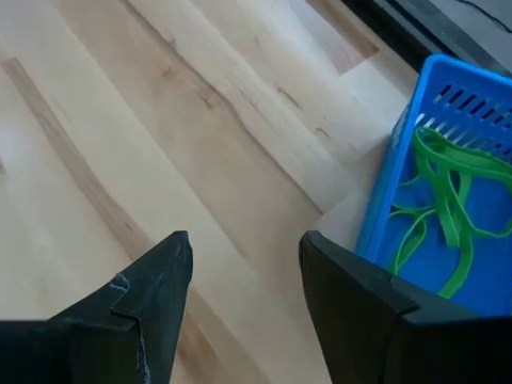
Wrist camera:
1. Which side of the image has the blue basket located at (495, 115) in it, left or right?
right
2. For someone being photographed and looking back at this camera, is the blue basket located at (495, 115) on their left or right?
left
